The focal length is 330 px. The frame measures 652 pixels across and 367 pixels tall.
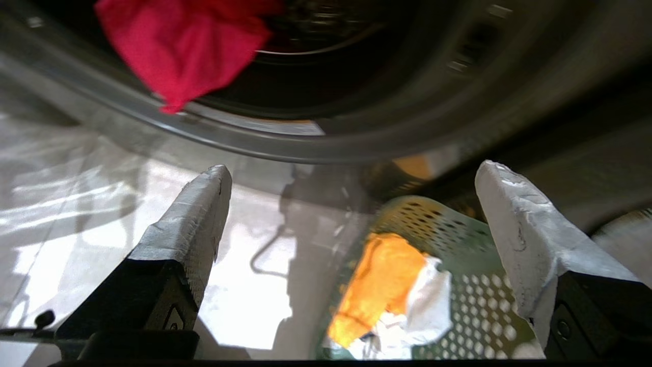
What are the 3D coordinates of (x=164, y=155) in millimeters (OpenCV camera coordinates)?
(-356, -61, 720)

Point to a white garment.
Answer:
(423, 306)

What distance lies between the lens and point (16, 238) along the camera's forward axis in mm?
710

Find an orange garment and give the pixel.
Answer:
(379, 281)

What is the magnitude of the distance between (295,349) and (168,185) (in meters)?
0.478

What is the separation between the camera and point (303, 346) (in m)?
0.731

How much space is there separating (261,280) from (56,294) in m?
0.431

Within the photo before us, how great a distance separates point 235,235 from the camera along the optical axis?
76.9 cm

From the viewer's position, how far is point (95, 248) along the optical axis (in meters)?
0.725

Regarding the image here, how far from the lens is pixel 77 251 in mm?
719

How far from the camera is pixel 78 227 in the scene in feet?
2.397

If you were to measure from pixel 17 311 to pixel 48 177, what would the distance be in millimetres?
287

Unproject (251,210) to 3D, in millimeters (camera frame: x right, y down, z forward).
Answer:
(-179, 65, 787)

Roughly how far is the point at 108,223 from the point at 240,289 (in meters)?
0.333

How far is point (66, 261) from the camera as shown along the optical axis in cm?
71.2

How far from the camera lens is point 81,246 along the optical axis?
72.3cm

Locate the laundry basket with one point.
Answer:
[458,239]
